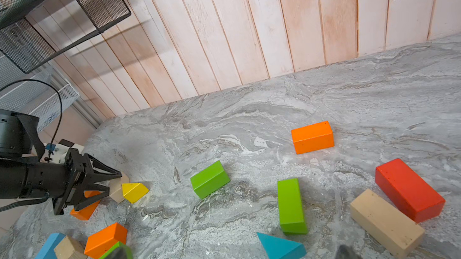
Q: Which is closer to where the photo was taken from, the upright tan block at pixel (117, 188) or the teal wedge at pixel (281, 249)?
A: the teal wedge
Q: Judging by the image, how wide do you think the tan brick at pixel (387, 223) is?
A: 3.7 cm
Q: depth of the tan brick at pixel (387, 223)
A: 21.5 cm
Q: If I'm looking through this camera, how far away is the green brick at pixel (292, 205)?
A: 26.9 cm
